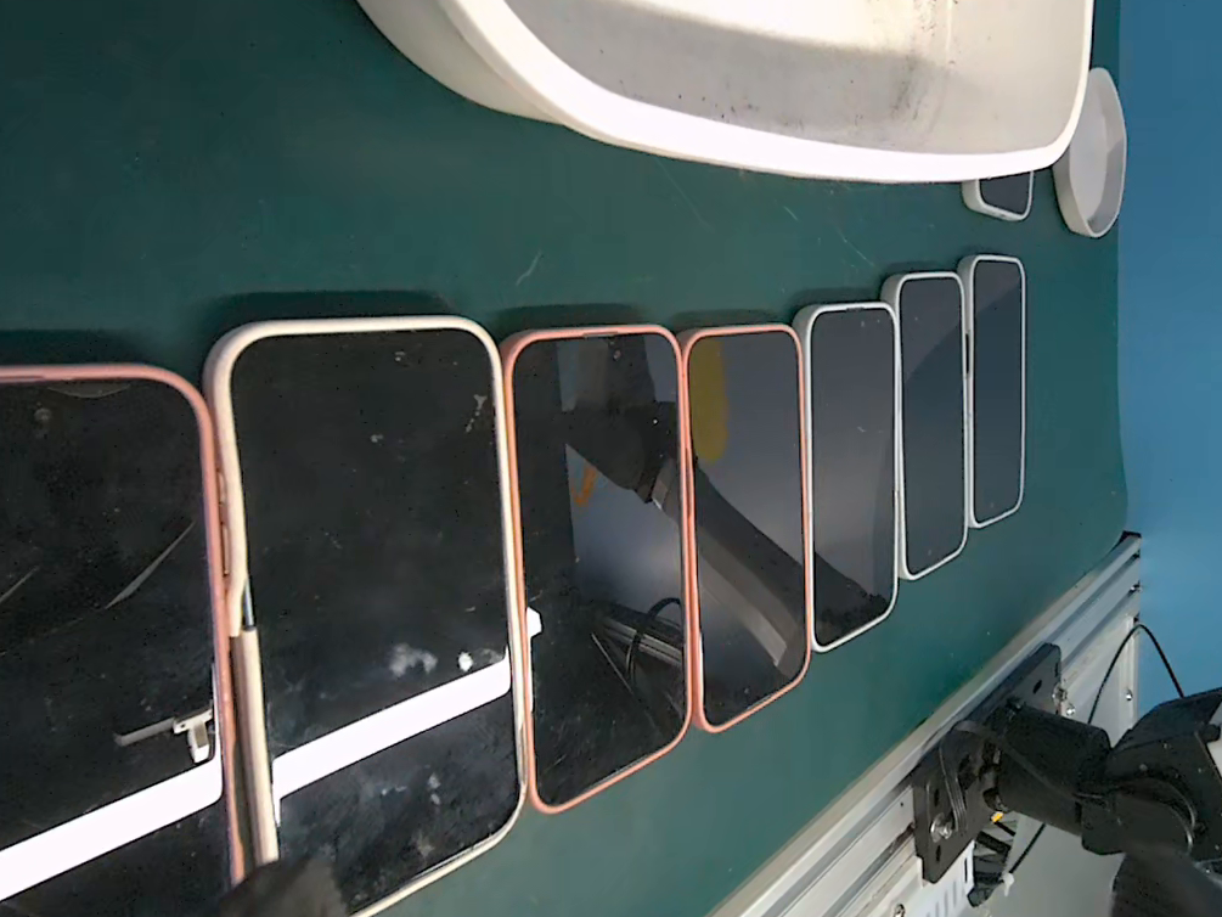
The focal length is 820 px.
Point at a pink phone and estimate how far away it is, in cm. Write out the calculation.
Pixel: (593, 384)
Endpoints: (591, 328), (615, 781)
Size in the image = sqrt((615 - 591)**2 + (781 - 328)**2) = 454 px
Actual size ~ 14.9 cm
Depth = focal length * actual size / size in the image = 820 * 14.9 / 454 = 26.9 cm
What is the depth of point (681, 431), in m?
0.30
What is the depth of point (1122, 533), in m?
0.73
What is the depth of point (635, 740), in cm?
29.6
